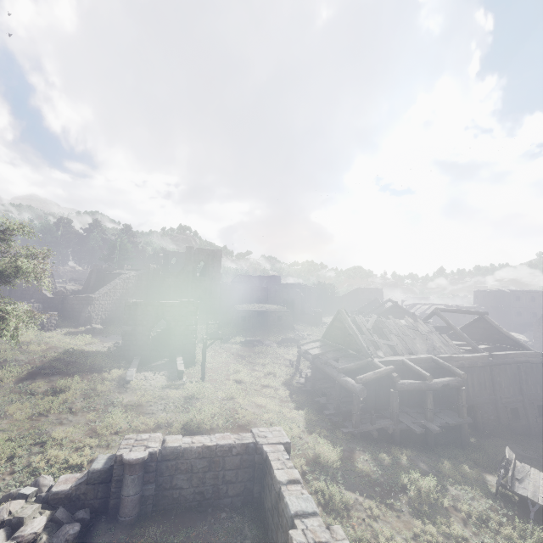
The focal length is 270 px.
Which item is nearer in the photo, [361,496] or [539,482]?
[361,496]

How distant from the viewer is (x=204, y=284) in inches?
1788

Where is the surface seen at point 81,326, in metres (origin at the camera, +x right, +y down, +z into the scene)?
(-22.07, 6.34, 31.45)

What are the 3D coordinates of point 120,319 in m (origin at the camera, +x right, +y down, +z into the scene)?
(-20.66, 6.54, 37.03)

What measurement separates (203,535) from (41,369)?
15968mm

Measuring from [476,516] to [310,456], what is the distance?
6.61 m

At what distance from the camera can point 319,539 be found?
6.14 m

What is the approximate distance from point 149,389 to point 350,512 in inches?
495

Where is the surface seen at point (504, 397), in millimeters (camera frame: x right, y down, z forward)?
(16687, 9027, 19453)

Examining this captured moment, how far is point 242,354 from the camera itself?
97.7 feet

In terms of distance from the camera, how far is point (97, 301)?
3344cm

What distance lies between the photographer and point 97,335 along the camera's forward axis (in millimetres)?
30016

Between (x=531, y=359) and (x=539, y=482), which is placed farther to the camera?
(x=531, y=359)

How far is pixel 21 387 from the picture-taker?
1573cm

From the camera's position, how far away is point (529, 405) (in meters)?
19.8

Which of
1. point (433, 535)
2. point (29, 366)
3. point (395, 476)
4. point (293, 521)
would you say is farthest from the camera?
point (29, 366)

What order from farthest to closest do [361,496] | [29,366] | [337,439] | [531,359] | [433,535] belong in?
[531,359] > [29,366] > [337,439] > [361,496] > [433,535]

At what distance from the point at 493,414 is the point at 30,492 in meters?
25.8

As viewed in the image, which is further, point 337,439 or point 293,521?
point 337,439

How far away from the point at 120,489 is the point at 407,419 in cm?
1499

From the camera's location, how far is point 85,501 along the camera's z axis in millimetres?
8656

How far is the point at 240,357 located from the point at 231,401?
12.6 meters

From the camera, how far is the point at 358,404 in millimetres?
15422
